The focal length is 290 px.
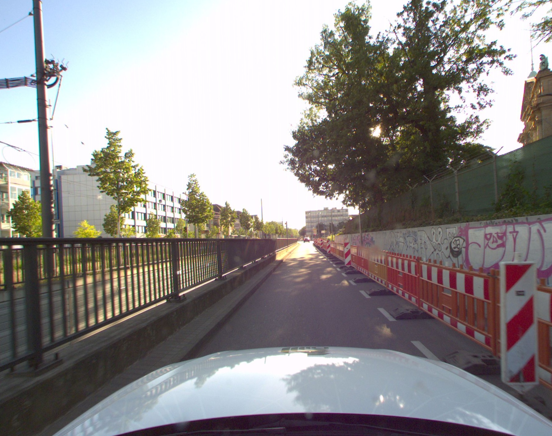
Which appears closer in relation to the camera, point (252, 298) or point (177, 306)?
point (177, 306)

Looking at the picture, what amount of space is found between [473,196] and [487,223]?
3.97 metres

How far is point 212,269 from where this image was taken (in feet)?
22.2

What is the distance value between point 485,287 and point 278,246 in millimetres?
16866

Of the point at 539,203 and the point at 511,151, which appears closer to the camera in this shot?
the point at 539,203

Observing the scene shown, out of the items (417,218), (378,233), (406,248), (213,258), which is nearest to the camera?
(213,258)

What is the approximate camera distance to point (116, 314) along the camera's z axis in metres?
3.31

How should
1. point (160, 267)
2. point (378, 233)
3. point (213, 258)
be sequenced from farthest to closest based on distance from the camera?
point (378, 233), point (213, 258), point (160, 267)

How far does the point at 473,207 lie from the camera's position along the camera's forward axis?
10.5m

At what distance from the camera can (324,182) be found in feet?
103

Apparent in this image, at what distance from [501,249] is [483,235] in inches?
29.6

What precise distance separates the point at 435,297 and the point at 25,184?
56.8 metres

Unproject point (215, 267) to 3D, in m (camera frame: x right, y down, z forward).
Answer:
(-1.40, 1.16, 6.94)

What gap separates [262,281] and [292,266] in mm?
5431

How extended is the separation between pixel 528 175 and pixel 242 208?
1525 inches

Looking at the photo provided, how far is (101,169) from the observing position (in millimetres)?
14676

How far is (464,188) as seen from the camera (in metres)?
11.0

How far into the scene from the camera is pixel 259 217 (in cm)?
5457

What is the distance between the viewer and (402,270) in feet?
20.3

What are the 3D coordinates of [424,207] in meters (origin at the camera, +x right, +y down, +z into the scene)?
(7.99, -0.53, 15.06)

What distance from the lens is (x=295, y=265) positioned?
16015 mm

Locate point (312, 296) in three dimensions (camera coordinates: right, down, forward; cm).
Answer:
(95, 198, 726)

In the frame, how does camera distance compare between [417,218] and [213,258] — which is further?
[417,218]
